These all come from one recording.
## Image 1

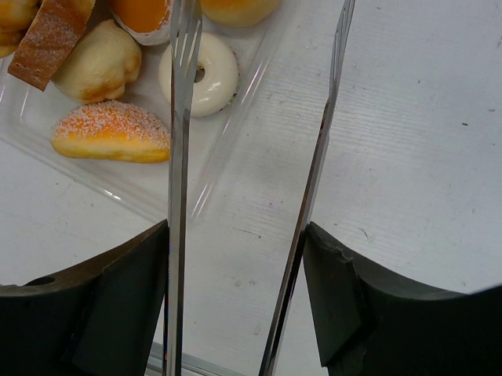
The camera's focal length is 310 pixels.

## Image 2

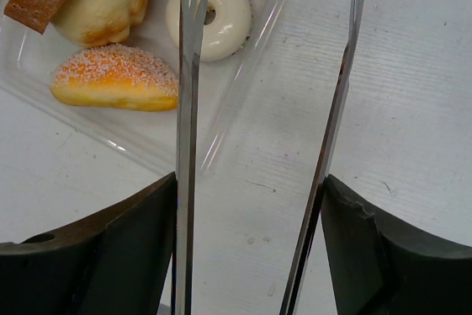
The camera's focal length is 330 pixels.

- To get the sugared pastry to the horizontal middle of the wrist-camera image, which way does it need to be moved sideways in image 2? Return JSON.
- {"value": "right"}
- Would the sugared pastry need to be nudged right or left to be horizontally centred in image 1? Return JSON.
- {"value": "right"}
